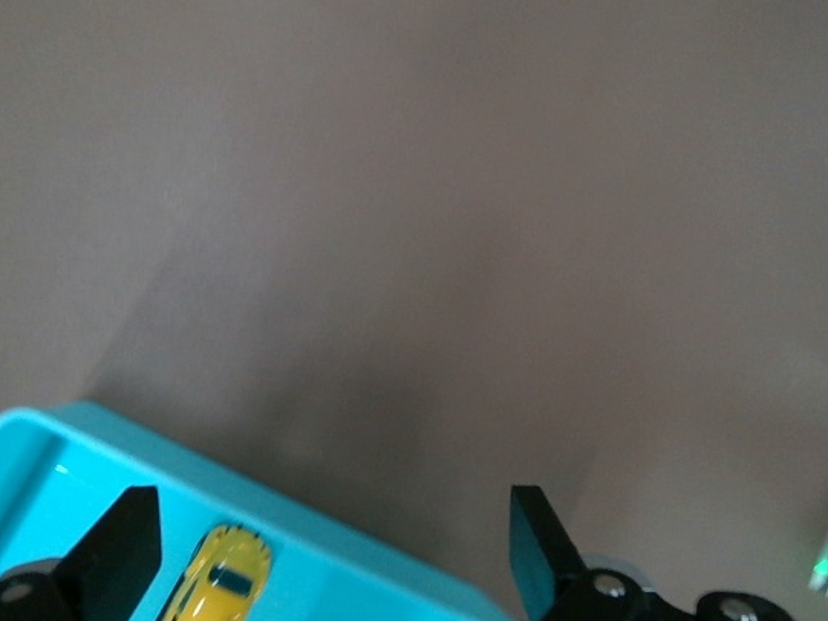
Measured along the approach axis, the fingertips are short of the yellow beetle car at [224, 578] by 15.3 centimeters.
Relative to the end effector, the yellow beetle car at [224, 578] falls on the left.
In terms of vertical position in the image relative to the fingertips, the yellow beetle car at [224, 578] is further down.
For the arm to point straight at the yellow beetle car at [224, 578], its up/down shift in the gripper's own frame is 12.2 centimeters down.
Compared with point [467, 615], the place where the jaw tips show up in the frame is higher.
